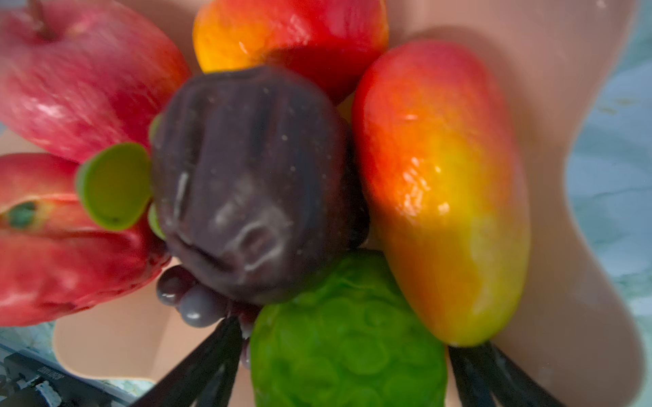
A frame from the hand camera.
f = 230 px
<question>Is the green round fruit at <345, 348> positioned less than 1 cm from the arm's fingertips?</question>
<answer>No.</answer>
